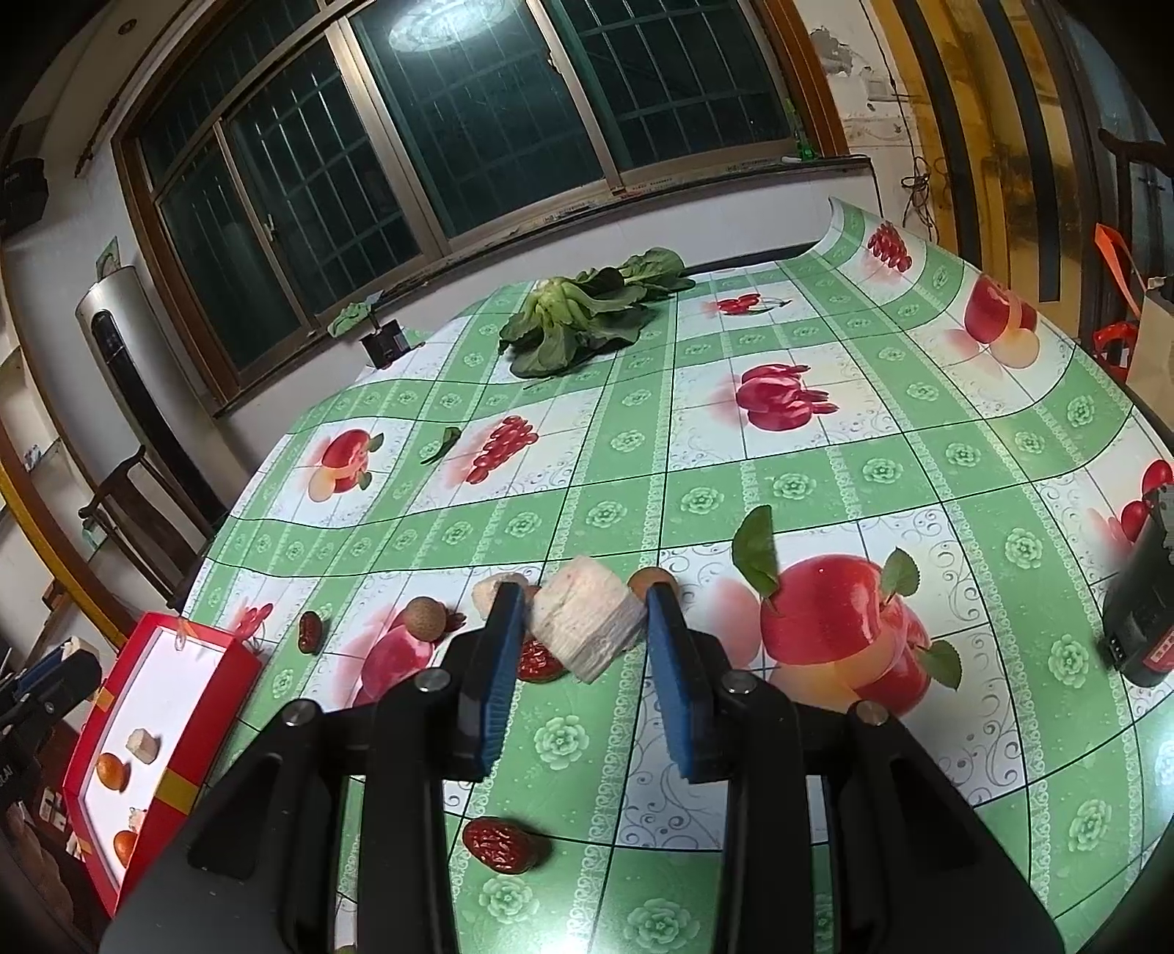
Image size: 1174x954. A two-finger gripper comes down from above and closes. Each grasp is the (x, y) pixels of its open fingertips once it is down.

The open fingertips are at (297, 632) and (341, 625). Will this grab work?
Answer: Yes

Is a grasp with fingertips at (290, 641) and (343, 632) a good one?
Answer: Yes

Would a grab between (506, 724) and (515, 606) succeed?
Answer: No

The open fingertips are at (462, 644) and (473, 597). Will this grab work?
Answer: No

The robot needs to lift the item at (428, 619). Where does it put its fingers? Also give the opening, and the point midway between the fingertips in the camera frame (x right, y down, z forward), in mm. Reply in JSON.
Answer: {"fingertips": [[423, 658], [439, 597]], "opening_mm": 39, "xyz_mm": [-78, 73, 215]}

